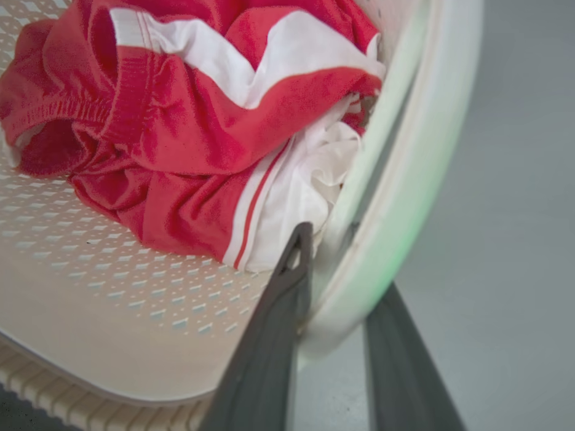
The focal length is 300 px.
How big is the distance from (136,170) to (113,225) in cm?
4.5

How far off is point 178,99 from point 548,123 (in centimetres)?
29.3

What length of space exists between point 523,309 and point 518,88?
19.7cm

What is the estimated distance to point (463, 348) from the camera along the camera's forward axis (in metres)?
0.261

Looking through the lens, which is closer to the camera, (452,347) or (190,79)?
(190,79)

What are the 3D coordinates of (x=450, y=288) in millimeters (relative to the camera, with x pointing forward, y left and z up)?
(267, -151, -68)

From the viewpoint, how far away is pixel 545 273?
24.0 cm

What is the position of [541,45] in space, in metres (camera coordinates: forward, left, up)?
(0.229, -0.218, 0.147)

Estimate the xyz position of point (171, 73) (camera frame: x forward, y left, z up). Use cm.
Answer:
(19.0, 7.0, 8.6)

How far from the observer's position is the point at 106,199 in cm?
22.0

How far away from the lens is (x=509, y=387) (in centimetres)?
24.6

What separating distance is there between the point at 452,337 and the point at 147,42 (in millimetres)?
325

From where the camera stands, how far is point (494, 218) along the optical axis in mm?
253

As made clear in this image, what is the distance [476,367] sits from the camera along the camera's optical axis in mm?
256

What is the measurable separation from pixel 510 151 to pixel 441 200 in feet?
0.236

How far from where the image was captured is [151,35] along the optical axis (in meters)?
0.178

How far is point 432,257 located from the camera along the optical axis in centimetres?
27.2

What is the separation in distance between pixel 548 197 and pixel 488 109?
0.094 m

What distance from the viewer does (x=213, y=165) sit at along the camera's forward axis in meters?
0.188
